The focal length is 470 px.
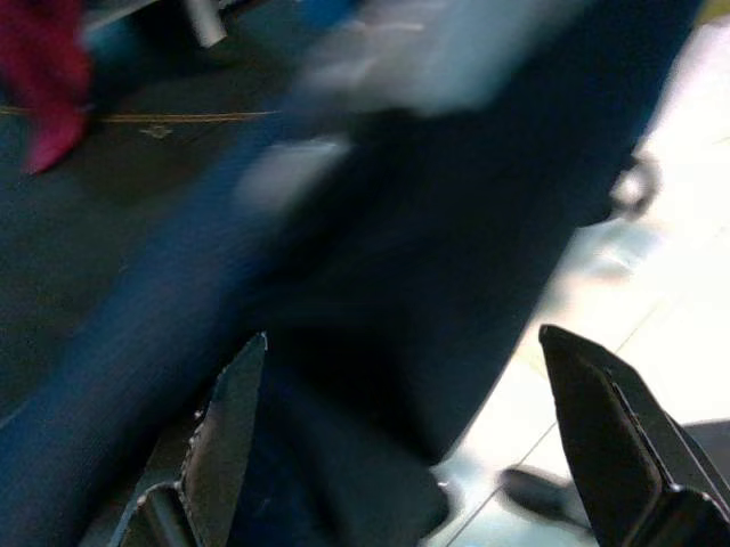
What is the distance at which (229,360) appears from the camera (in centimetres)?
8.2

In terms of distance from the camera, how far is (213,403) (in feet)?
0.240

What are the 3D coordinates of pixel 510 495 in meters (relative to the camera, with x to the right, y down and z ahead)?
(0.221, 0.345, 0.713)

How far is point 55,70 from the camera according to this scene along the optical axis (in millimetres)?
886

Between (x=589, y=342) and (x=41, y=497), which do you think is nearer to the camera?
(x=41, y=497)

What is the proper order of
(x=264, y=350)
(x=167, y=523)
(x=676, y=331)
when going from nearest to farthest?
(x=167, y=523), (x=264, y=350), (x=676, y=331)

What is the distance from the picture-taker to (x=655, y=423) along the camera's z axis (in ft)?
0.242

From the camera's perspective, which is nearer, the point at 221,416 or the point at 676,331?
the point at 221,416

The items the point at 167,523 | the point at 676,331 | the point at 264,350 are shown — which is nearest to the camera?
the point at 167,523

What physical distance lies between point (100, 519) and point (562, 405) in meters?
0.084

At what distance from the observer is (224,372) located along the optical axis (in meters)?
0.079

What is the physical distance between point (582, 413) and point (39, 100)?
44.74 inches

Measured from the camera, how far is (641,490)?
0.070 metres

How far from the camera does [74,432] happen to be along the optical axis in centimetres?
7.0

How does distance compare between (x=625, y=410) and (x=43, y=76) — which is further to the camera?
(x=43, y=76)

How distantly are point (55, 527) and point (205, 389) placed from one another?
1.12 inches

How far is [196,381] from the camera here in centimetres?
7.7

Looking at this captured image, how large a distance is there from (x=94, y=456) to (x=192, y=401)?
1.6cm

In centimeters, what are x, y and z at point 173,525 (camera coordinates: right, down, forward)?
(-2.7, 3.6, 6.5)

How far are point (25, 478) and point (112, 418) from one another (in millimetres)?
15

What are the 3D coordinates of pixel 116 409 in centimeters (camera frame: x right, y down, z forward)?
(-3.9, 2.1, 7.2)

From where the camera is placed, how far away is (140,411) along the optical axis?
7.2 cm

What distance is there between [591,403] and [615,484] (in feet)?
0.045
